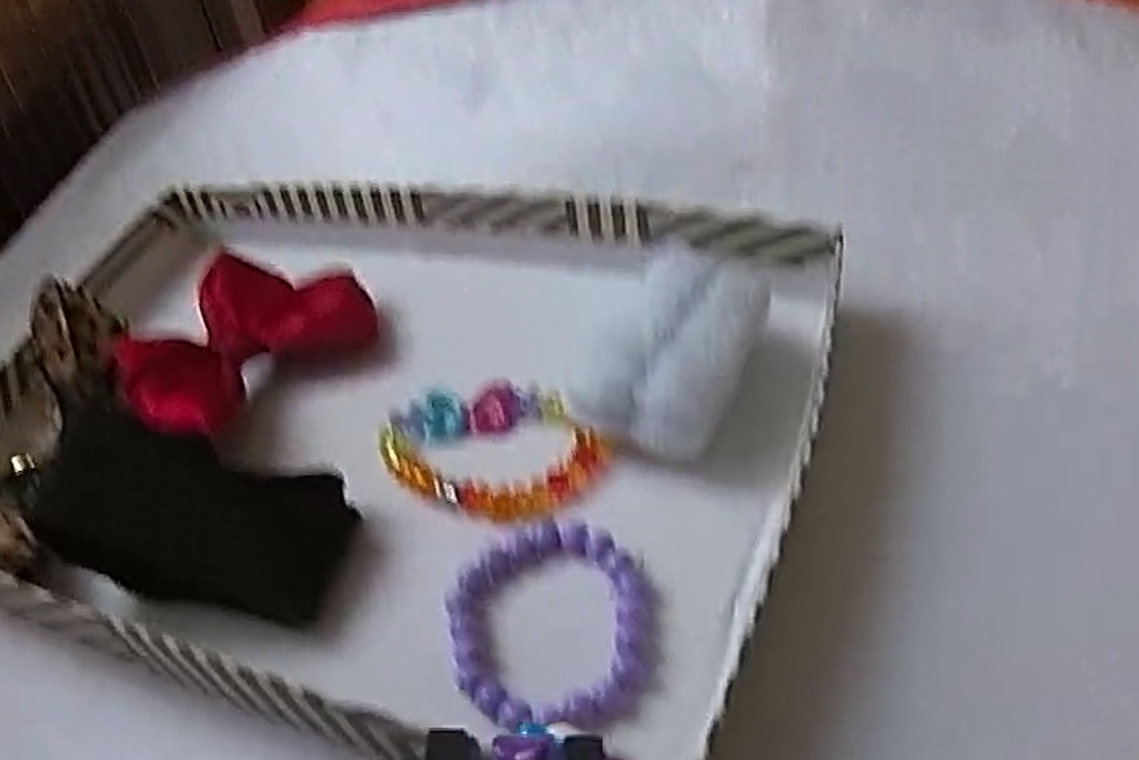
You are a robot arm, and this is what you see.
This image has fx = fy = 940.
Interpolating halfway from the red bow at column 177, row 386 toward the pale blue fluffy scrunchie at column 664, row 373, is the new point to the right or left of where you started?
Right

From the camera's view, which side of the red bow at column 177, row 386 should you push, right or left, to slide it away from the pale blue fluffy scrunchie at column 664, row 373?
Right

